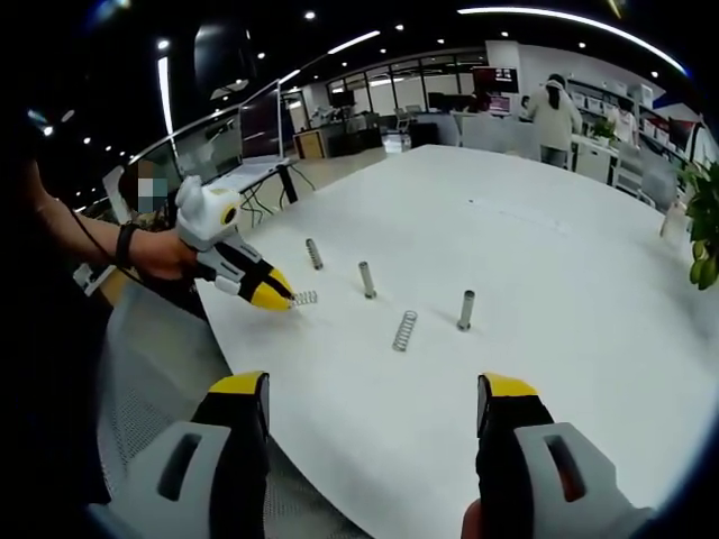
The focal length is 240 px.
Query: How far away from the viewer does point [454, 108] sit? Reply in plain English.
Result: Estimated at 402.4 cm.
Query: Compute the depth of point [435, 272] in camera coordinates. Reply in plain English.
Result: Point [435, 272] sits about 35.3 cm away.
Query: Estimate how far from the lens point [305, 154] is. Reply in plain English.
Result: It's roughly 489.6 cm from the lens.
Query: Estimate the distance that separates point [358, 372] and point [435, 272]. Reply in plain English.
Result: 18.9 cm or so.
